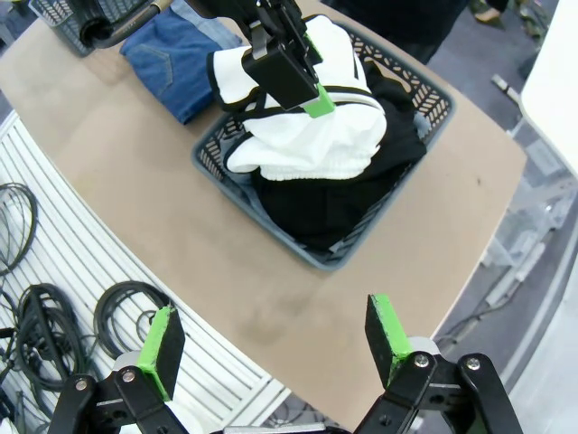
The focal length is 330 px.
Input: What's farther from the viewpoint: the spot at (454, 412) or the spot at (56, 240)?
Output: the spot at (56, 240)
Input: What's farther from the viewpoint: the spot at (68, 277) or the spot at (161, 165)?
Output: the spot at (68, 277)
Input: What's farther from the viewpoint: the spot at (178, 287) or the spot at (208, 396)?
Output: the spot at (208, 396)
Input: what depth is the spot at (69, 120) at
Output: about 51.4 centimetres
